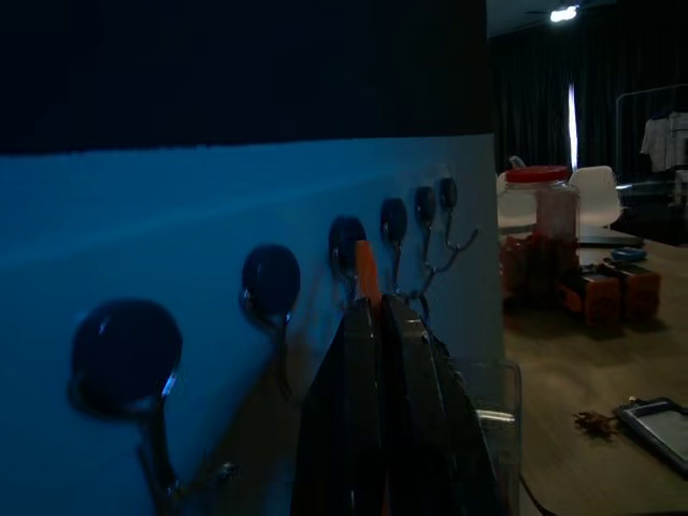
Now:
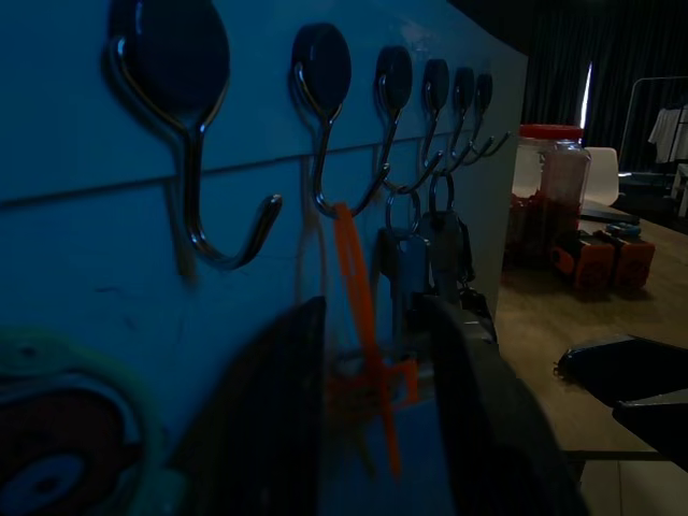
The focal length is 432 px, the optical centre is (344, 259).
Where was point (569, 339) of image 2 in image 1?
[587, 384]
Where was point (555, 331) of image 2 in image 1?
[572, 378]
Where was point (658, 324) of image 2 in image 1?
[678, 356]
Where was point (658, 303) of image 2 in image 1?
[675, 332]
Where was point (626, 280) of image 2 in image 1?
[637, 311]
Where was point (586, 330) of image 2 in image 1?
[604, 372]
